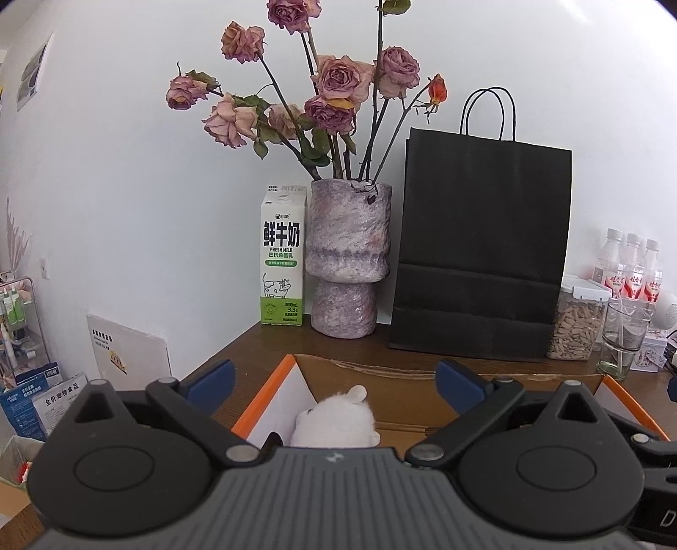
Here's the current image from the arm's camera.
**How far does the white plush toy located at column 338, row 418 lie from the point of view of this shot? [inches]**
roughly 7.9 inches

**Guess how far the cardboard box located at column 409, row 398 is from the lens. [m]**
roughly 0.267 meters

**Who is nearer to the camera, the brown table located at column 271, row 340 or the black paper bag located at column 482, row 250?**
the black paper bag

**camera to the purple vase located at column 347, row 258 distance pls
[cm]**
roughly 44.6 centimeters

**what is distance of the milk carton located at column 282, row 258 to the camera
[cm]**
roughly 49.9 centimeters

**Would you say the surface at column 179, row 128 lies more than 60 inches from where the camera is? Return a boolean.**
false

